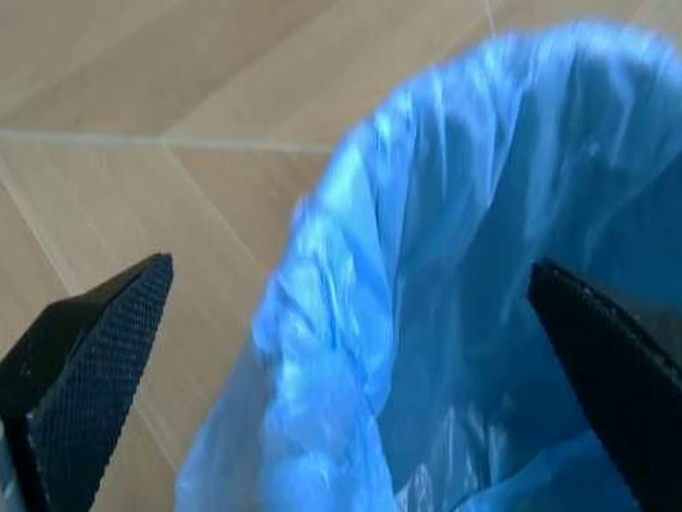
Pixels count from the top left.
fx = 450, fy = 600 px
For this image, determine the depth of point (32, 43).
Options: 499 millimetres | 968 millimetres
499 millimetres
For this image, determine the depth of point (94, 39).
Options: 509 millimetres | 787 millimetres
509 millimetres
For this image, determine the depth of point (464, 478).
Options: 332 millimetres | 841 millimetres | 528 millimetres | 1338 millimetres
332 millimetres
For this image, determine the depth of point (13, 284).
Options: 643 millimetres | 374 millimetres
374 millimetres
For this image, determine the depth of point (54, 47).
Options: 261 millimetres | 957 millimetres | 499 millimetres | 1834 millimetres
499 millimetres
For this image, determine the depth of point (40, 43).
Options: 1347 millimetres | 821 millimetres | 500 millimetres
500 millimetres
Checking: how far is point (331, 100) from my camera right now?
Options: 907 millimetres | 498 millimetres
498 millimetres
